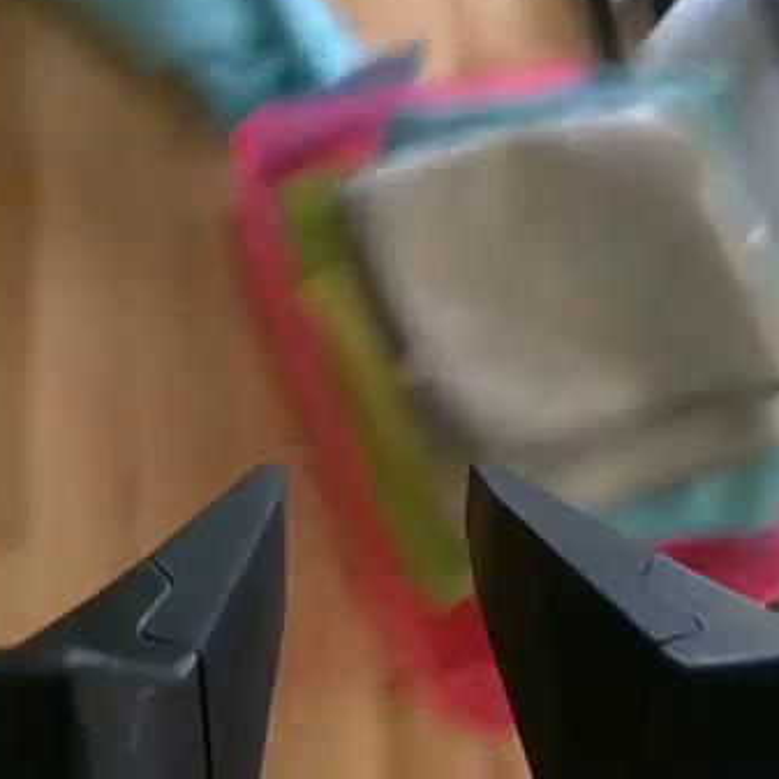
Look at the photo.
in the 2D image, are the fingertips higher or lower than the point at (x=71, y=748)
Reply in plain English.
In the 2D image, the fingertips appear higher than the point at (x=71, y=748).

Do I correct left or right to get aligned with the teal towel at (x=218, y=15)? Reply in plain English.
For alignment with the teal towel at (x=218, y=15), the direction of travel is left.

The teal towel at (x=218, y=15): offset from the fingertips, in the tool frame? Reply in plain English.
The TCP reaches the teal towel at (x=218, y=15) after a tool-frame translation of 5.6 cm to the left, 8.8 cm up and 30.9 cm forward.

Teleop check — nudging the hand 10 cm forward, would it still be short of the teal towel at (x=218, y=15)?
Yes.

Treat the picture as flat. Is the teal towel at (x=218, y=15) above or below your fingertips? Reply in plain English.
The teal towel at (x=218, y=15) appears above the fingertips in the picture.

